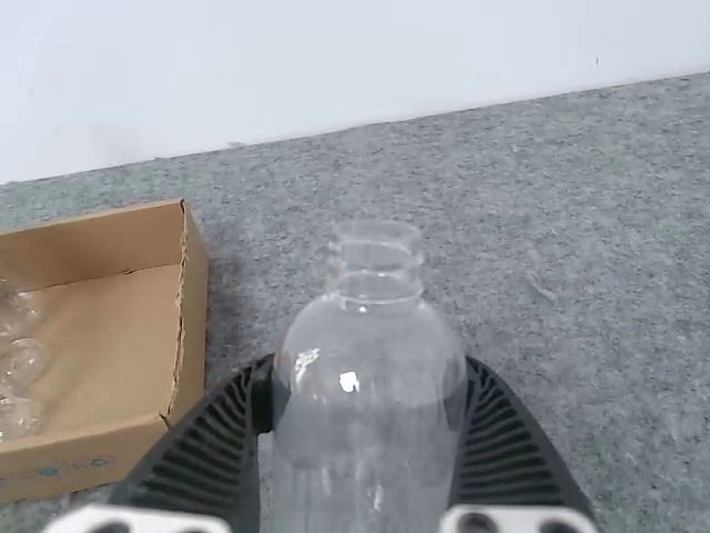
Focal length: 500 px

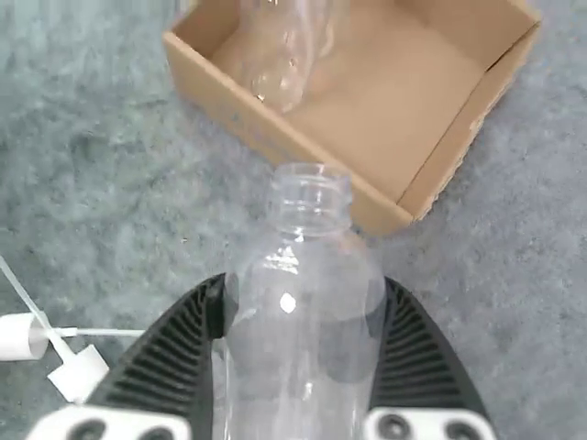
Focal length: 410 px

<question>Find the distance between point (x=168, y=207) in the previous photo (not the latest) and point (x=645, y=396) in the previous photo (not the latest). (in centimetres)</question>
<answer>around 30.0 centimeters</answer>
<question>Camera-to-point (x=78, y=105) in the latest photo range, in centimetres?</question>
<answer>around 24.3 centimeters</answer>
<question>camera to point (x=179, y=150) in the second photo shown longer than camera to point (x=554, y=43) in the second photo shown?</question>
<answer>no</answer>
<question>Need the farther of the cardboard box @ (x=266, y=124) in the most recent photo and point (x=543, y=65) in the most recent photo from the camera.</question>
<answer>point (x=543, y=65) in the most recent photo</answer>
